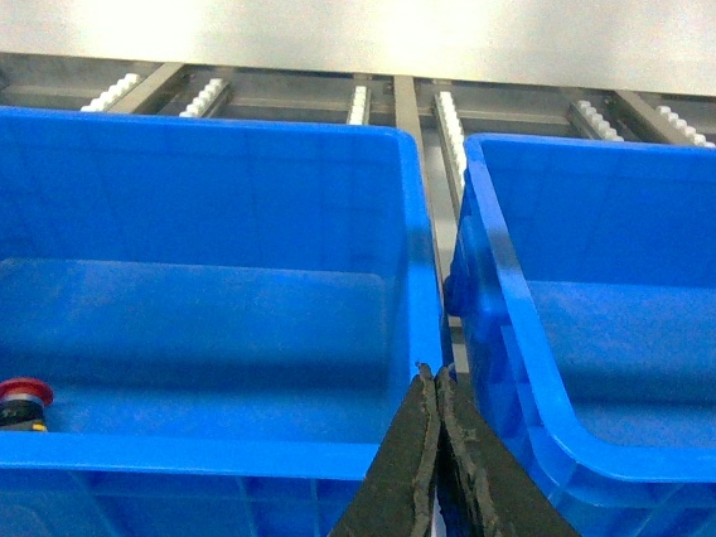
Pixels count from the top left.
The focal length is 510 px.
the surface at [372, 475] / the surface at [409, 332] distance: 183 mm
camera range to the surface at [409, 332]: 252 mm
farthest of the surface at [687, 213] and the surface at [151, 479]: the surface at [687, 213]
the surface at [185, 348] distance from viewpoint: 453 mm
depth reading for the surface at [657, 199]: 463 mm
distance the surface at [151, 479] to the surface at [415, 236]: 197 mm
